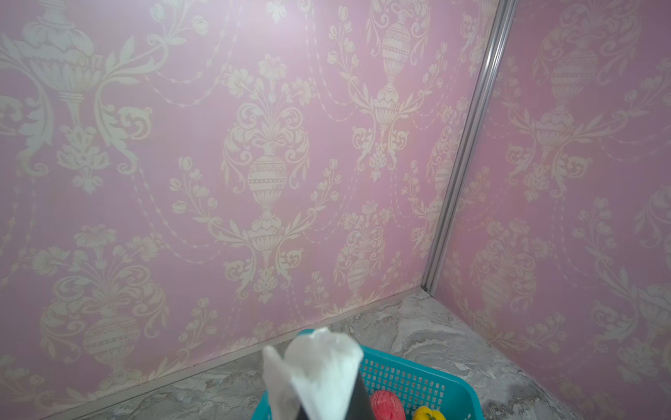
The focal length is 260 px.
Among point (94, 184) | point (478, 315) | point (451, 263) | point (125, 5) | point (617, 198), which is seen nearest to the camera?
point (125, 5)

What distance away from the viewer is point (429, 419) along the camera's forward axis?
47.9 cm

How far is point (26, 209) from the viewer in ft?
1.215

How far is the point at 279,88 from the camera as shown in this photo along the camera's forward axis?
18.90 inches

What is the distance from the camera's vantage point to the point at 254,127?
0.483 metres

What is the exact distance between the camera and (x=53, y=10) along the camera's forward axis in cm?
31.5

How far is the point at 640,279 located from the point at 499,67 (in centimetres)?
56.0

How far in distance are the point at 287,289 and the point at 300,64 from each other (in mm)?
479

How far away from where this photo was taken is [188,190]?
1.528ft

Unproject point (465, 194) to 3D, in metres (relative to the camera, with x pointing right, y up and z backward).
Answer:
(0.417, 0.047, -0.830)

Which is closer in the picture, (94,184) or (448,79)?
(94,184)

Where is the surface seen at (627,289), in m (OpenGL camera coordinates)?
(0.609, -0.154, -0.548)

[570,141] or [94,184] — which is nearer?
[94,184]

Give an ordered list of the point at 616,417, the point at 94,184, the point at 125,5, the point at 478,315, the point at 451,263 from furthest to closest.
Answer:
the point at 451,263 → the point at 478,315 → the point at 616,417 → the point at 94,184 → the point at 125,5

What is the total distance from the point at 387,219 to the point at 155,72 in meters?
0.603

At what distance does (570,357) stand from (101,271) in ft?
3.318

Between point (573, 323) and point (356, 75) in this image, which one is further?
point (573, 323)

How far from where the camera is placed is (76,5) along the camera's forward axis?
1.057 feet

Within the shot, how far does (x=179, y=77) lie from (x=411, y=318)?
0.790 m

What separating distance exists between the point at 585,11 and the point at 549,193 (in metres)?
0.381

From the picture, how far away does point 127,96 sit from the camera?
378 millimetres

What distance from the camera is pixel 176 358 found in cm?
57.0

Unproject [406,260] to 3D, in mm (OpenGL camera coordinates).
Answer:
(234, -154, -872)
